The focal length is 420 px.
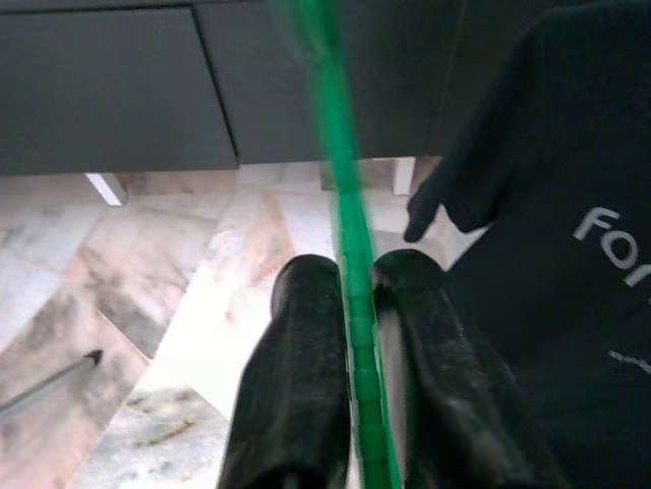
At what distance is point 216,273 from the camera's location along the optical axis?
92.1 cm

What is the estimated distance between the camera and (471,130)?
1.054 feet

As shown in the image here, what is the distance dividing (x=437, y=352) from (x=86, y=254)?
1.07 meters

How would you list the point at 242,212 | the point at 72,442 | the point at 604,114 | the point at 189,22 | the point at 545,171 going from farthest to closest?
1. the point at 242,212
2. the point at 72,442
3. the point at 189,22
4. the point at 545,171
5. the point at 604,114

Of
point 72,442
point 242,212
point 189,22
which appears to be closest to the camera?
point 189,22

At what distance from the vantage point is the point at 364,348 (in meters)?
0.08

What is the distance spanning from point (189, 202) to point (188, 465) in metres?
0.59

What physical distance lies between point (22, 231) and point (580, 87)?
3.831ft

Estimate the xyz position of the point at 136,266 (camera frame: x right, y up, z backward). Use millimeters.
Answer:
(-438, -52, -937)

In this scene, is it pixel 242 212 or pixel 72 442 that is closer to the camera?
pixel 72 442

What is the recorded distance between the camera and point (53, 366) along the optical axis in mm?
824

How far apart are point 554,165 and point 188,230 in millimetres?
855

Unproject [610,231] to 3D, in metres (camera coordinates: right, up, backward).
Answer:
(0.193, 0.008, -0.279)

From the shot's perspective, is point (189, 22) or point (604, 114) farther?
point (189, 22)

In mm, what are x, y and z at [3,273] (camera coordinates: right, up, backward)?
(-743, -68, -935)

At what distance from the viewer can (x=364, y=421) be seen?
3.03 inches

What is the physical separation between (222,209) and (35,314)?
46.0 centimetres

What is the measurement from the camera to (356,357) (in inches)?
3.25

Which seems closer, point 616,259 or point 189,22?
point 616,259

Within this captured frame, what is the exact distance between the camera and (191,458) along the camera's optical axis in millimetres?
728

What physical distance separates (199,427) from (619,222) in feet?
2.42

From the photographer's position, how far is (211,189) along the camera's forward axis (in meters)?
1.05

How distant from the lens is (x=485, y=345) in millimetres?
63
